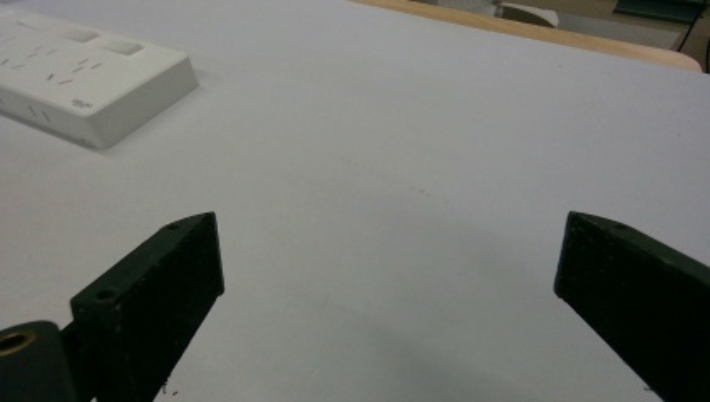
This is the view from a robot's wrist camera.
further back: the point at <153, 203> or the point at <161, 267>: point at <153, 203>
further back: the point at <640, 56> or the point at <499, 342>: point at <640, 56>
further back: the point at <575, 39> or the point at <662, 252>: point at <575, 39>
